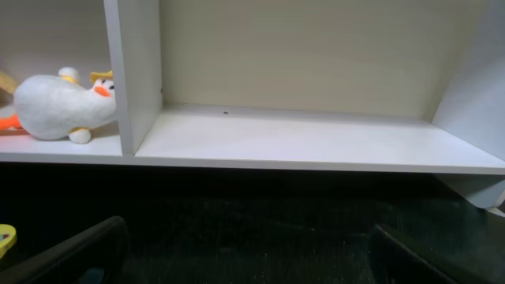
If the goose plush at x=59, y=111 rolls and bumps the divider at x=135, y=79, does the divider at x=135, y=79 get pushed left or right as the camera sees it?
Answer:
right
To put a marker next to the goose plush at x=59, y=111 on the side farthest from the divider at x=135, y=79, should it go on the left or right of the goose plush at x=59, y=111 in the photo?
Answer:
left
